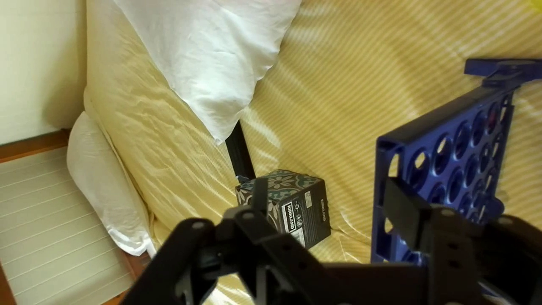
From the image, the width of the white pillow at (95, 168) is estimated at 0.21 m.
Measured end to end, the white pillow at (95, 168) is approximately 0.64 m.
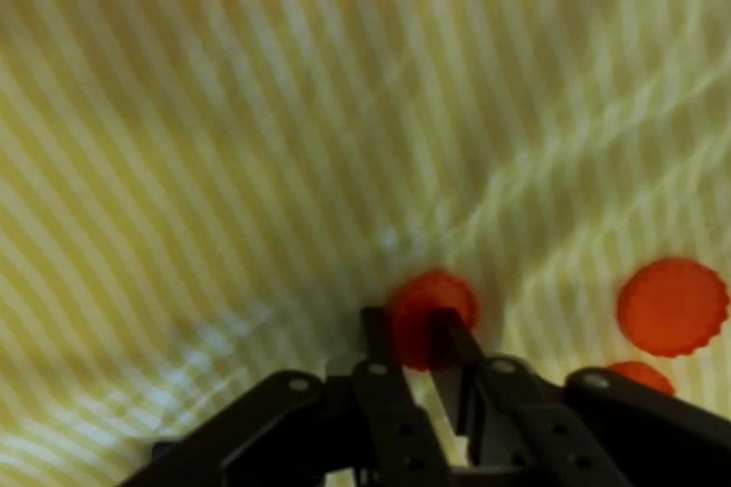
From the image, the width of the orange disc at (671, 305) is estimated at 0.03 m.
